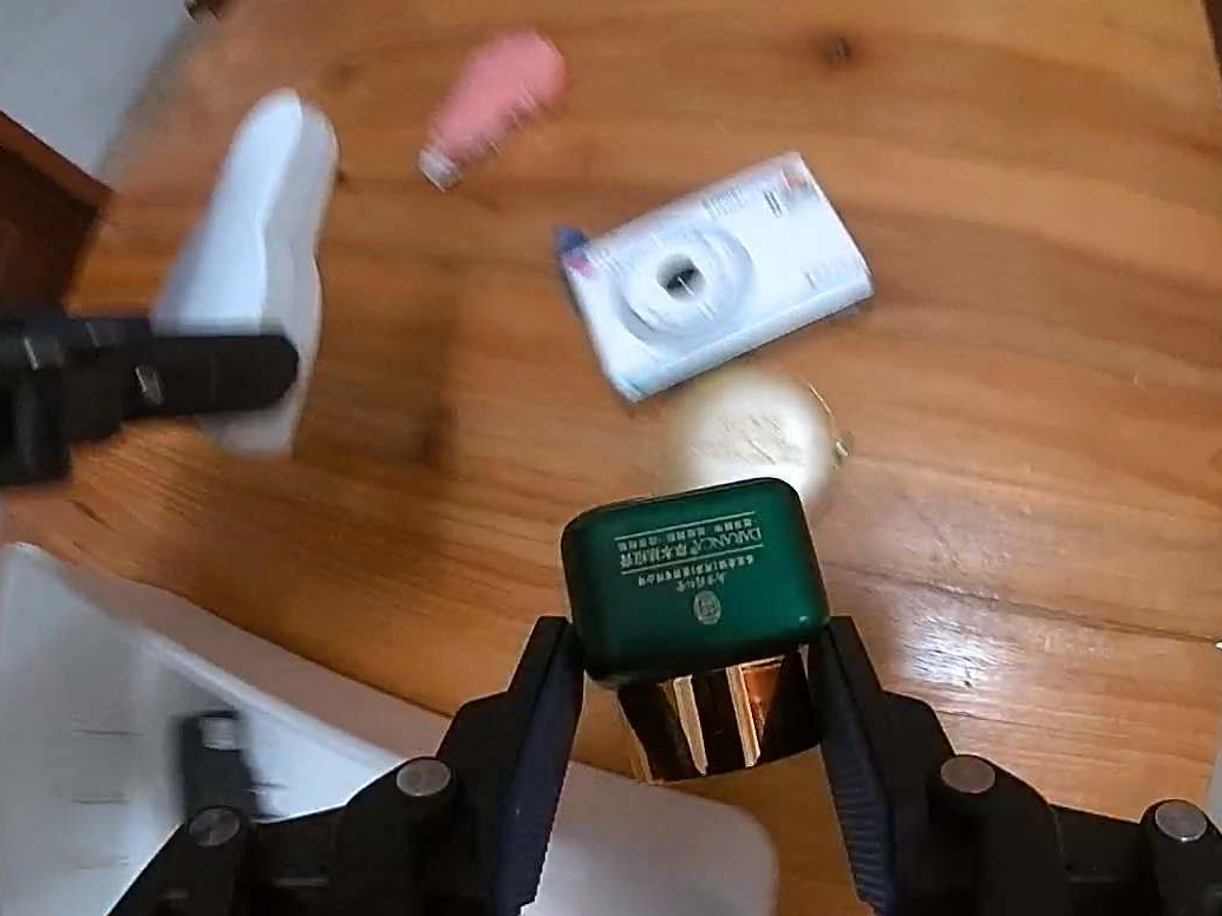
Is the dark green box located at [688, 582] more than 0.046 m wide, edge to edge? no
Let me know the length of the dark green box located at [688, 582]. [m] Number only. 0.038
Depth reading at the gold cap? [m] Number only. 0.105
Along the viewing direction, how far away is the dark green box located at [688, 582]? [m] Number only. 0.107
